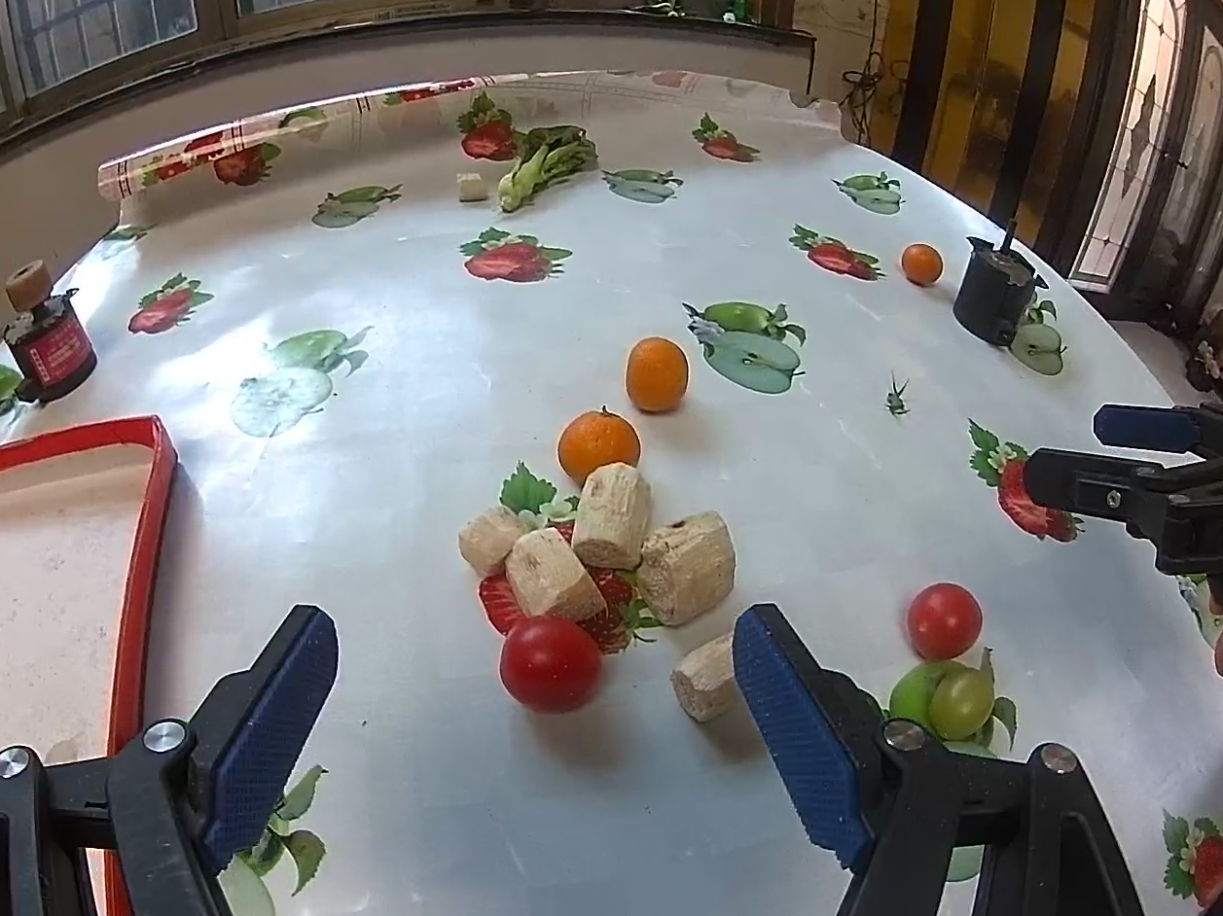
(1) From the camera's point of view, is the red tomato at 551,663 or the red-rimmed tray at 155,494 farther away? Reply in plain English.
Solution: Of the red-rimmed tray at 155,494 and the red tomato at 551,663, the more remote from the camera is the red-rimmed tray.
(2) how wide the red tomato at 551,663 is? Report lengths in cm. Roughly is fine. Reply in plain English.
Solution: The red tomato at 551,663 is approximately 3 centimeters in width.
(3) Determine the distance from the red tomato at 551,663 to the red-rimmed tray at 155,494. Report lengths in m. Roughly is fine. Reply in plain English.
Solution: The red-rimmed tray at 155,494 lies at a distance from the red tomato at 551,663 of about 0.19 meters.
